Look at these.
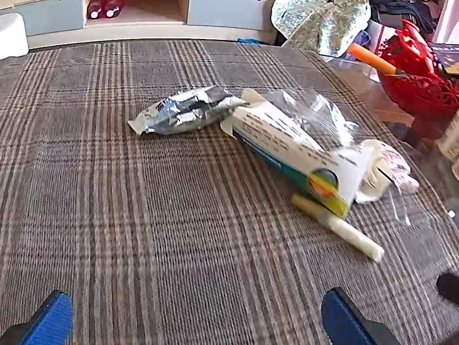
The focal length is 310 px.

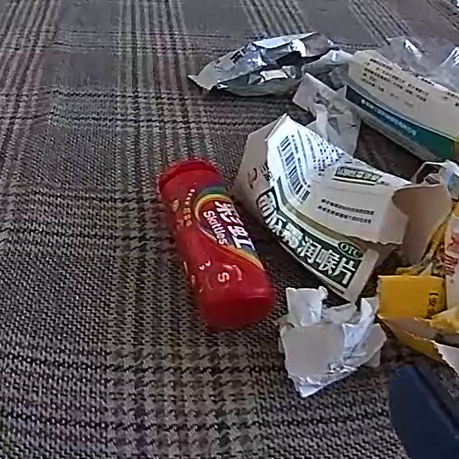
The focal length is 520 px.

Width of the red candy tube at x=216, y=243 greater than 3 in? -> no
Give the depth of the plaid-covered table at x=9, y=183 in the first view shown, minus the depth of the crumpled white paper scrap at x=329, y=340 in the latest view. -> 2.4 in
